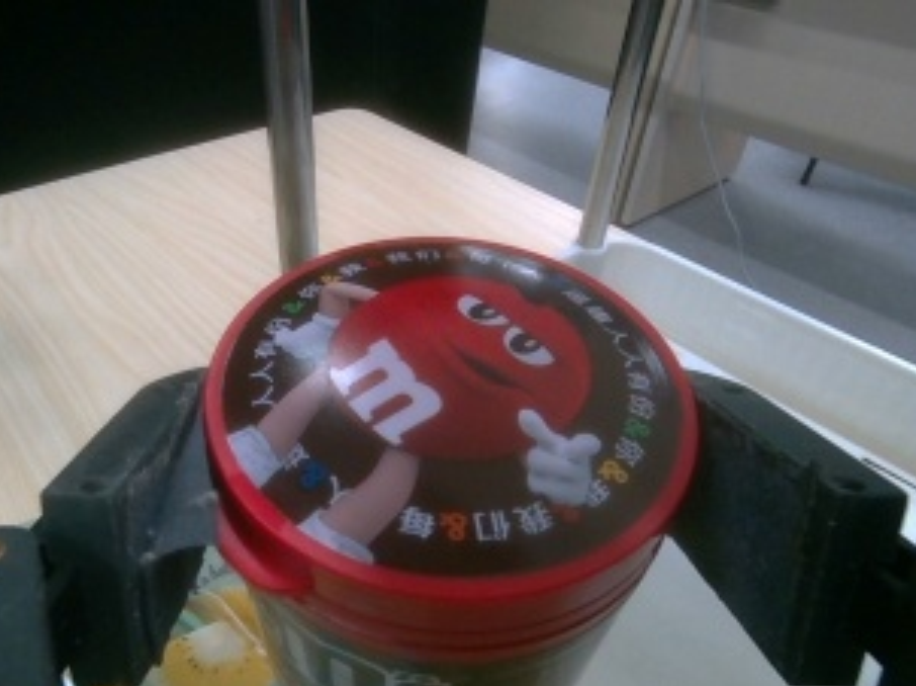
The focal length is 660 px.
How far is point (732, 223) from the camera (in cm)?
184.0
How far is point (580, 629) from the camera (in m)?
0.074
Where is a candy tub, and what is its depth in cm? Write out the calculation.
Pixel: (450, 456)
Opposite edges: (215, 478), (685, 485)
Apparent size = sqrt((685 - 215)^2 + (485 - 478)^2) = 470 px
Actual size ≈ 5.3 cm
Distance from the camera = focal length * actual size / apparent size = 660 * 5.3 / 470 = 7.4 cm
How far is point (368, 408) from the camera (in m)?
0.079
